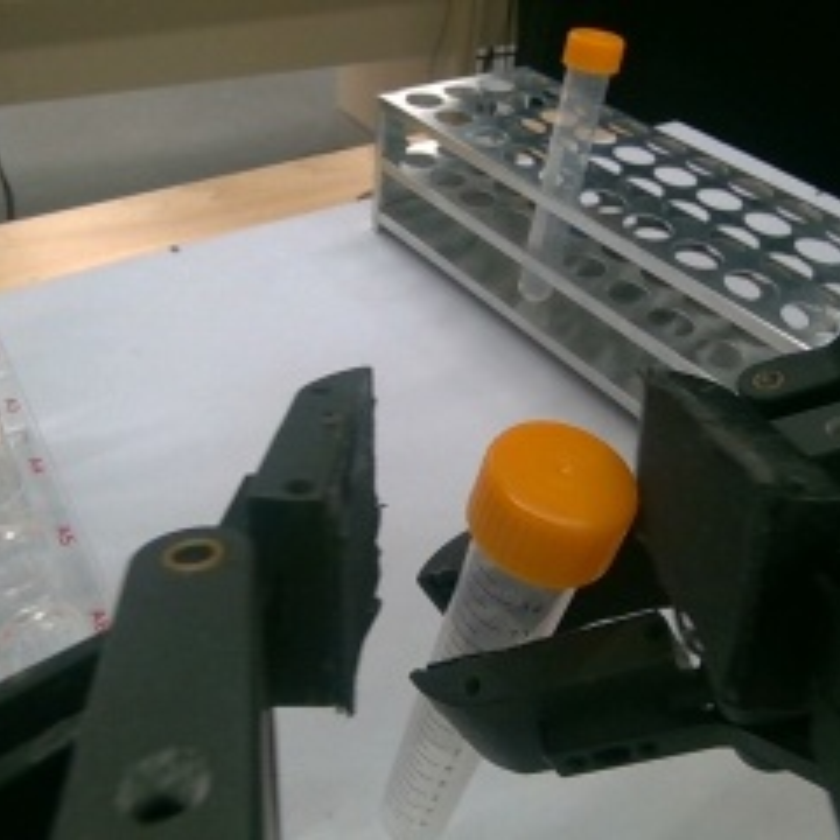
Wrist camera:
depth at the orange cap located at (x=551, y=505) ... 0.094 metres.
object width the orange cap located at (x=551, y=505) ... 0.019 metres.
